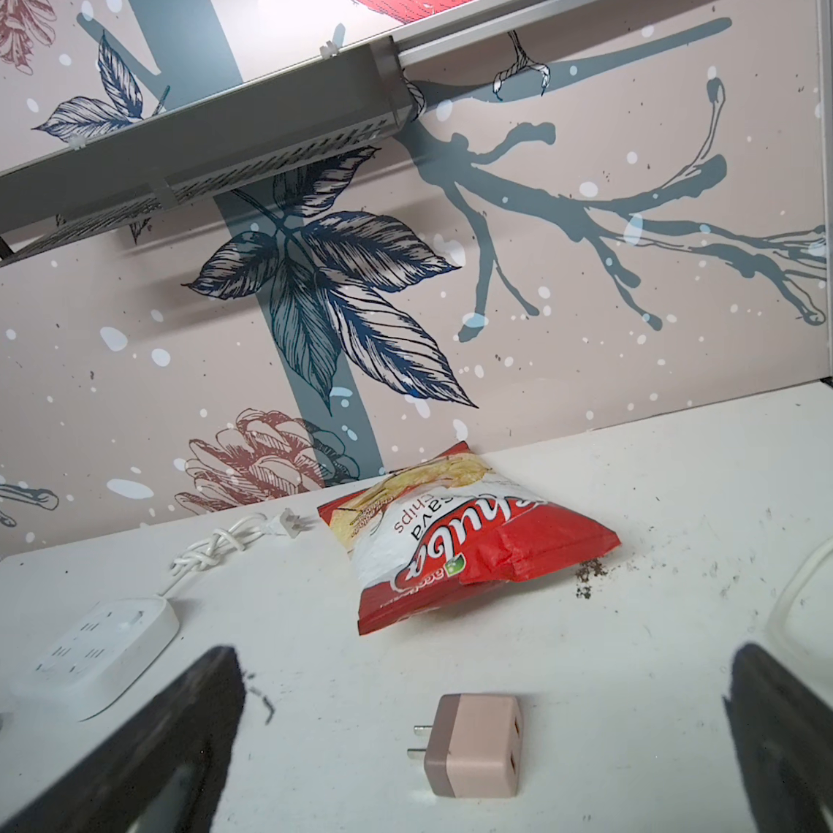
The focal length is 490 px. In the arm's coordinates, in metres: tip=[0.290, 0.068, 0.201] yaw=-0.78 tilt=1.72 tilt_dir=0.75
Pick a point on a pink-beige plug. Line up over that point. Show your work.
Pink-beige plug: at (470, 758)
Where the gripper would land: below the image
Gap right in the image: about -0.047 m
Gap up in the image: about 0.110 m
Image right, in the arm's axes = (cos(yaw), sin(yaw)) = (cos(-0.78), sin(-0.78)) = (0.711, -0.703)
Image up, in the arm's axes = (-sin(yaw), cos(yaw)) = (0.703, 0.711)
Move = gap right * image right + gap up * image up = -0.047 * (0.711, -0.703) + 0.110 * (0.703, 0.711) = (0.044, 0.111) m
New position = tip + move = (0.290, 0.068) + (0.044, 0.111) = (0.334, 0.179) m
Length of the move = sqrt(0.044^2 + 0.111^2) = 0.119 m
Lined up already (within 0.02 m)? 0.119 >= 0.02, so no
